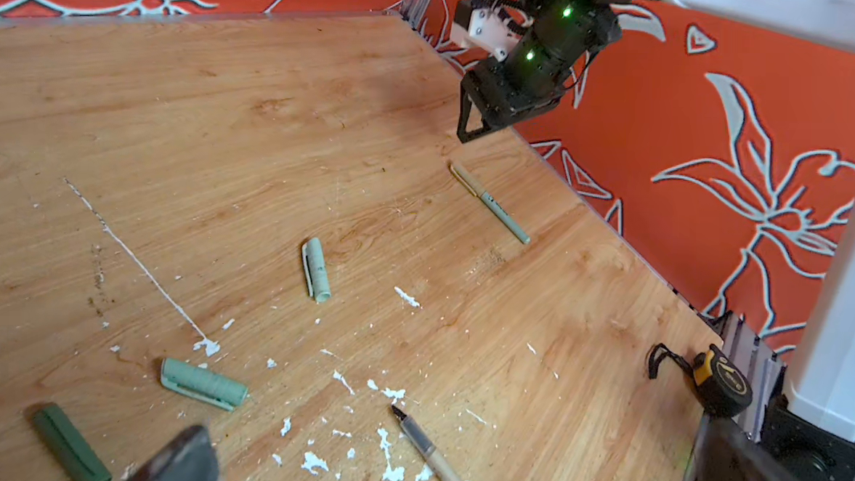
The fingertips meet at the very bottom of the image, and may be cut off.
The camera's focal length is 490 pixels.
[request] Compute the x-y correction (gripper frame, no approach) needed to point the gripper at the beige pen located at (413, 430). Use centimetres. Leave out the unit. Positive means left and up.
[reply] (3, -25)
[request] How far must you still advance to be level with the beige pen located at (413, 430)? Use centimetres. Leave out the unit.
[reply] 19
